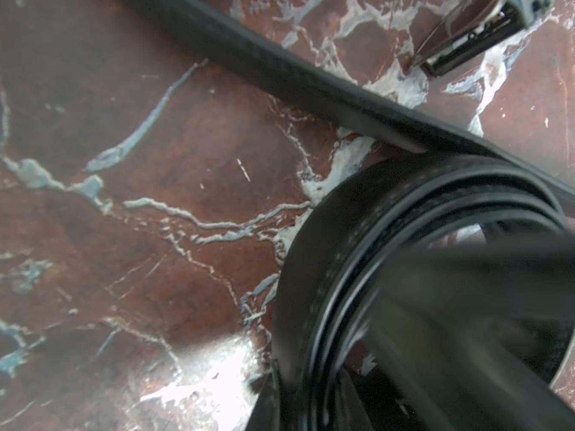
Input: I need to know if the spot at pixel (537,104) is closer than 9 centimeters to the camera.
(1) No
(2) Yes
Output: (1) No
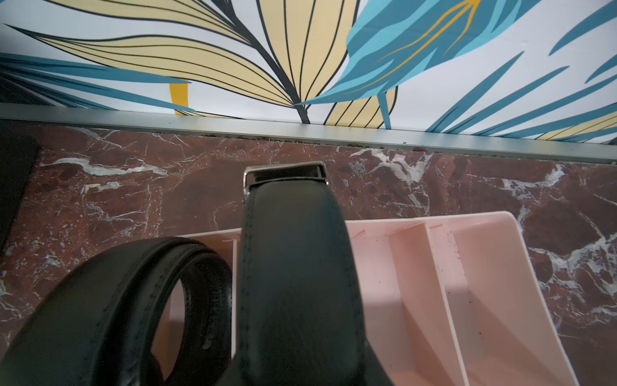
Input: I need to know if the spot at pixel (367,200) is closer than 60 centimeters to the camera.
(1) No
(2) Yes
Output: (2) Yes
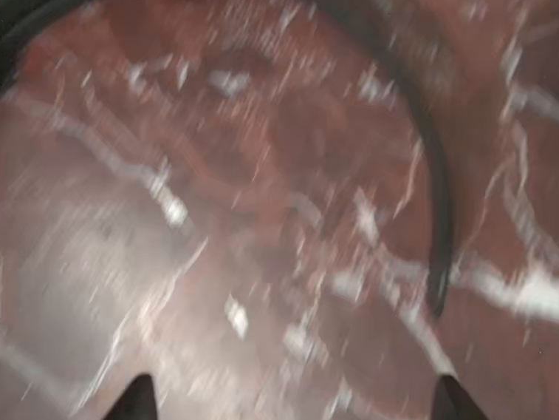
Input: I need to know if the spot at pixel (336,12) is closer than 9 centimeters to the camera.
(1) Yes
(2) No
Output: (2) No
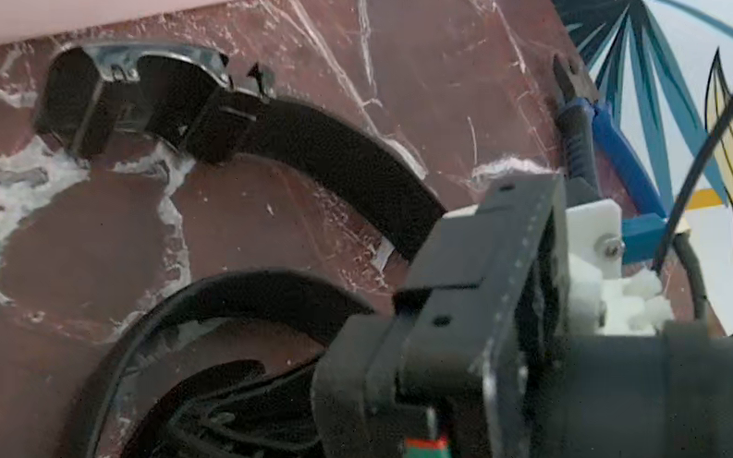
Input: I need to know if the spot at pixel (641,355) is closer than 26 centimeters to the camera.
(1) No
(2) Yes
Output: (2) Yes
